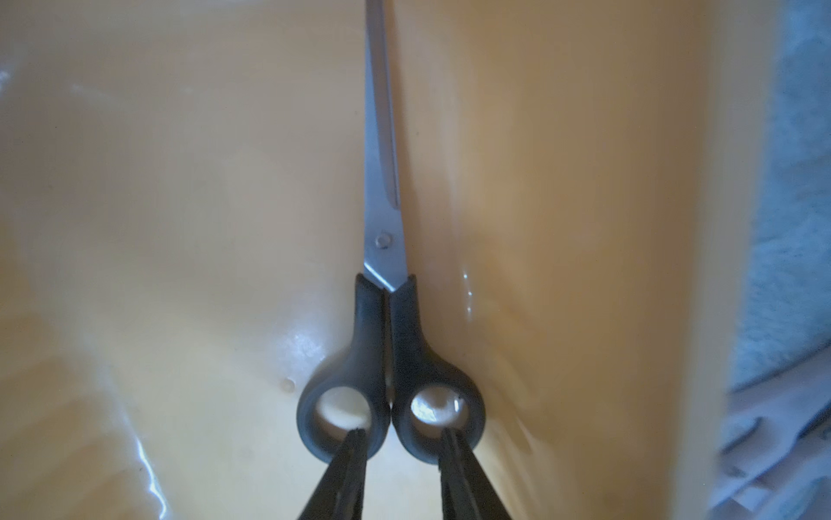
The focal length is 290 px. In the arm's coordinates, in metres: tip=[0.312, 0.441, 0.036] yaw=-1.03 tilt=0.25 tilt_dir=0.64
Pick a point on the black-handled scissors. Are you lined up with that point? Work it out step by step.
Black-handled scissors: pixel (385, 286)
Where the gripper would land: (409, 414)
Gap right in the image ≈ -0.008 m
Gap up in the image ≈ 0.043 m
Image right, in the arm's axes = (cos(yaw), sin(yaw)) = (cos(-1.03), sin(-1.03)) = (0.515, -0.857)
Image up, in the arm's axes = (-sin(yaw), cos(yaw)) = (0.857, 0.515)
Move = gap right × image right + gap up × image up = -0.008 × (0.515, -0.857) + 0.043 × (0.857, 0.515) = (0.033, 0.029) m
Target = tip + move = (0.312, 0.441) + (0.033, 0.029) = (0.345, 0.470) m
Length of the move = √(0.033² + 0.029²) = 0.044 m
Lined up (within 0.02 m)? 0.044 ≥ 0.02, so no
